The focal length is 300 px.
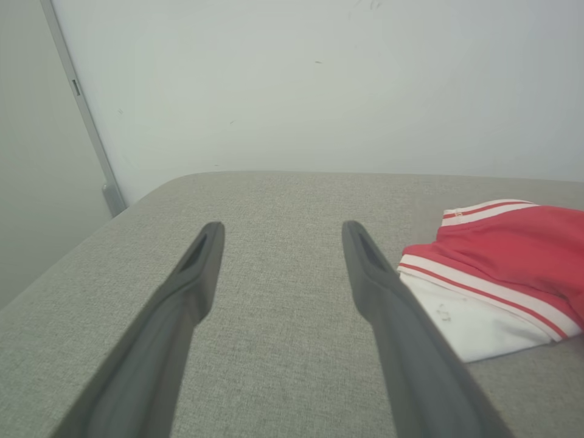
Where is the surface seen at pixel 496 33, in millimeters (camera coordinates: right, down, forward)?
(364, -332, 504)

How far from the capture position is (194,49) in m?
0.634

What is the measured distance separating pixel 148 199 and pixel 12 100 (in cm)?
42.3

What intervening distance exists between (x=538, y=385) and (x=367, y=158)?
0.549 m

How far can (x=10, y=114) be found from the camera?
59.0 cm

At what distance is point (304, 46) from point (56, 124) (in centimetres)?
61.4

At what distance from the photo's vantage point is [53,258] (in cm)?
72.4

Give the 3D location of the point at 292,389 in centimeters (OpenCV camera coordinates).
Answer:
(0.0, 11.5, 20.4)

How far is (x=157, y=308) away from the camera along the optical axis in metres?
0.072

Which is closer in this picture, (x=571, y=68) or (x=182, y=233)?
(x=182, y=233)

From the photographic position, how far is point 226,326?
0.247 metres

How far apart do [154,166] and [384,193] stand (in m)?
0.671

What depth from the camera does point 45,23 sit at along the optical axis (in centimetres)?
63.0

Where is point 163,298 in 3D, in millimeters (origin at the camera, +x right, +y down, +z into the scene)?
(-32, 20, 75)

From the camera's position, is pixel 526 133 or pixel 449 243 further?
pixel 526 133

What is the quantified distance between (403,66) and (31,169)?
830 millimetres

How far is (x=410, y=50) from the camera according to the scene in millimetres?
548

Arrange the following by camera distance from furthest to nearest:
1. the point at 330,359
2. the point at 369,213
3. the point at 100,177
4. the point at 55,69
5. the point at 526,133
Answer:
the point at 100,177
the point at 55,69
the point at 526,133
the point at 369,213
the point at 330,359

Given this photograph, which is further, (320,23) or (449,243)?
(320,23)

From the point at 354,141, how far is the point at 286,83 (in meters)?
0.195

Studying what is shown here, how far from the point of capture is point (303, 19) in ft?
1.841

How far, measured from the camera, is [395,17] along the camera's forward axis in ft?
1.727

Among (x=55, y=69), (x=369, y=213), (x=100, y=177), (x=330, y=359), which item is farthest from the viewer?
(x=100, y=177)
